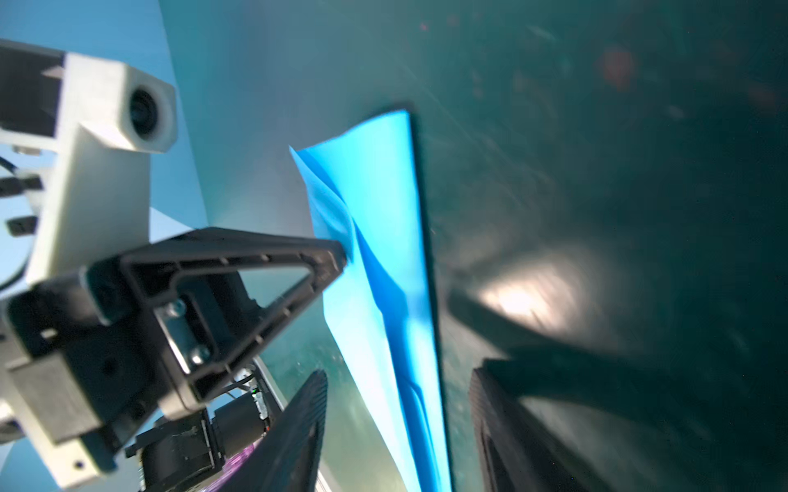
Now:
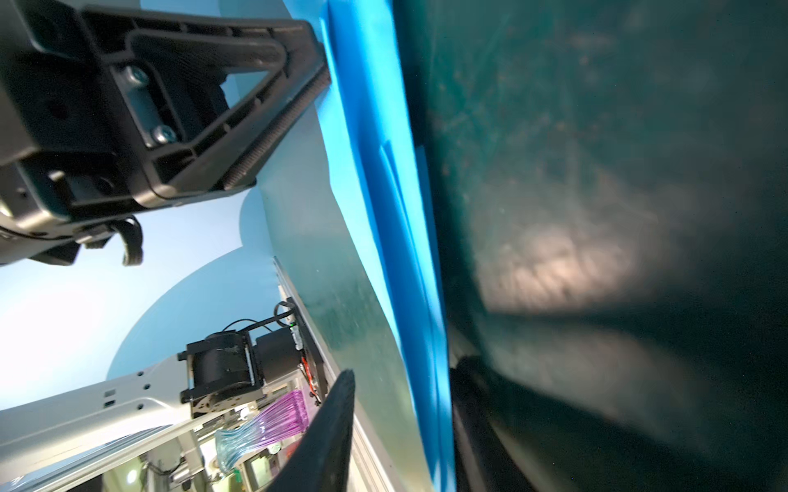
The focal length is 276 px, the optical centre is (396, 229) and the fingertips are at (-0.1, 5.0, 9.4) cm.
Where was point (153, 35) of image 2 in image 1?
[195, 273]
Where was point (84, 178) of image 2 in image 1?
[124, 416]
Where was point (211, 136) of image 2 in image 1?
[245, 349]
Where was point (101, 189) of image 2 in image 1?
[135, 417]
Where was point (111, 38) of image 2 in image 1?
[152, 275]
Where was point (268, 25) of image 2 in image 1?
[299, 249]
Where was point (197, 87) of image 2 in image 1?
[219, 281]
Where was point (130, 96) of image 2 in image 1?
[170, 328]
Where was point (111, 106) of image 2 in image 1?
[152, 342]
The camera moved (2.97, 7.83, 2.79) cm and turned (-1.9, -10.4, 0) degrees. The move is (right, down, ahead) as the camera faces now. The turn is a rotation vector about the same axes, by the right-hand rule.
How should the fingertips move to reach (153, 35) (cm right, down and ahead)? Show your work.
In image 1: (195, 273)
Lens distortion: small
Corrected for the turn = (195, 273) rotated by (1.9, 10.4, 0) degrees = (264, 260)
Parallax in y = 260 - 35 = 225 px
Pixels from centre = 260 - 229 = 31 px
Depth = (focal length * move down - pixels from centre * move ahead) / parallax = (276 * 7.83 - 31 * 2.79) / 225 = (2161.08 - 86.49) / 225 = 2074.59 / 225 = 9.2 cm
Right of the camera ~ -8.1 cm
Down from the camera ~ -6.1 cm
Offset = (right, down, depth) - fingertips = (-8.1, -6.1, 9.2) - (-0.1, 5.0, 9.4) = (-8.0, -11.1, -0.2) cm
Between the fingers? no
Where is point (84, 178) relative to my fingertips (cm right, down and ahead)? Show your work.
In image 1: (124, 416)
Lens distortion: small
Corrected for the turn = (124, 416) rotated by (1.9, 10.4, 0) degrees = (212, 379)
Parallax in y = 379 - 178 = 201 px
Pixels from centre = 379 - 229 = 150 px
Depth = (focal length * move down - pixels from centre * move ahead) / parallax = (276 * 7.83 - 150 * 2.79) / 201 = (2161.08 - 418.5) / 201 = 1742.58 / 201 = 8.7 cm
Right of the camera = (x - centre x) * depth / focal length = (84 - 396) * 8.7 / 276 = -9.8 cm
Down from the camera = (y - centre y) * depth / focal length = (178 - 229) * 8.7 / 276 = -1.6 cm
Offset = (right, down, depth) - fingertips = (-9.8, -1.6, 8.7) - (-0.1, 5.0, 9.4) = (-9.7, -6.6, -0.7) cm
Between the fingers? no
